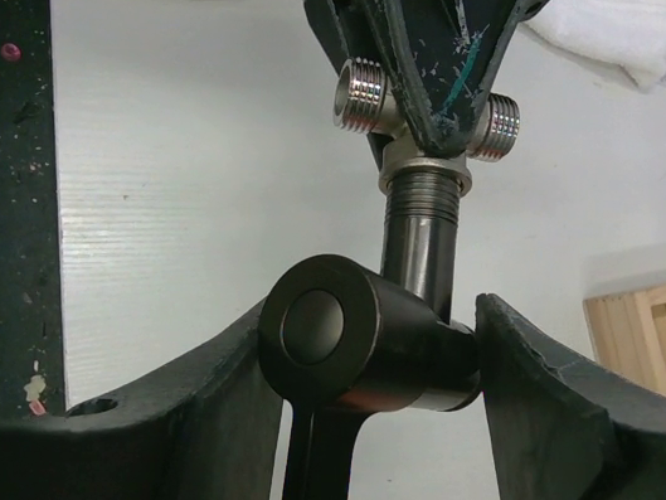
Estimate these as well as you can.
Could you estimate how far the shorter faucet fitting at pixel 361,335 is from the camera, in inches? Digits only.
4
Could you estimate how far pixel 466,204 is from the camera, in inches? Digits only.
16
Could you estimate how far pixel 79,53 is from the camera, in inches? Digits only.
13
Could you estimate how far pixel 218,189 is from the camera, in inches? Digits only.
13
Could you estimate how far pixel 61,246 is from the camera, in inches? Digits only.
12
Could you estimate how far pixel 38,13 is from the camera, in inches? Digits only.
13
